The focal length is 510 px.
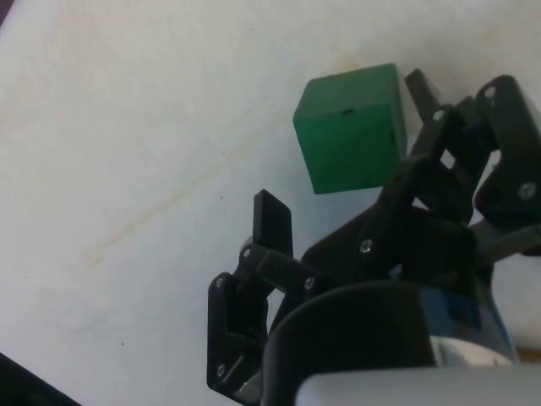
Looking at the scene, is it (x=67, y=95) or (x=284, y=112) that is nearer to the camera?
(x=284, y=112)

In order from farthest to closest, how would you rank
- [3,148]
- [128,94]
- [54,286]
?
[54,286] > [3,148] > [128,94]

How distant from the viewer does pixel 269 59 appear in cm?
30.1

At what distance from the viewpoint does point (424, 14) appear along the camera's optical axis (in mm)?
267

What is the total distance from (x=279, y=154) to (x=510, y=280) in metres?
0.183

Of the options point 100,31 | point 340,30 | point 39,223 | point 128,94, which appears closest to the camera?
point 340,30

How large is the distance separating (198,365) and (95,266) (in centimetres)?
14.7

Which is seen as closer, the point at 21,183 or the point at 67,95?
the point at 67,95

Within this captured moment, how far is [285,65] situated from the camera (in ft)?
0.987

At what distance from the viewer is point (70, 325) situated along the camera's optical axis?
524 mm

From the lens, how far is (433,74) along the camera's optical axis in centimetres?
28.5

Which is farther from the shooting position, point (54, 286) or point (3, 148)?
point (54, 286)

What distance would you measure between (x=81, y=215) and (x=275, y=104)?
7.84 inches

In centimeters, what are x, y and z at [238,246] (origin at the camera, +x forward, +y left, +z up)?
(40.0, 2.6, -2.7)

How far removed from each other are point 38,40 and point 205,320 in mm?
266

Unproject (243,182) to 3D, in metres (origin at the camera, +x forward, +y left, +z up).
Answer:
(0.361, 0.021, 0.021)

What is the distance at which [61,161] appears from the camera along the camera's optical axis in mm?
389

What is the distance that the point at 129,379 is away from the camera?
56.4 centimetres

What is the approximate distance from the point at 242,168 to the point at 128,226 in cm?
12.0

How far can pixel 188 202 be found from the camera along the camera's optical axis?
1.260ft

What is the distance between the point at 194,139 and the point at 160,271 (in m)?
0.143

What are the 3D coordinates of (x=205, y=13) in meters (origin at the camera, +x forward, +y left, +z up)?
(0.293, 0.038, 0.112)

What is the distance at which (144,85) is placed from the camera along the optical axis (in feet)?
1.088
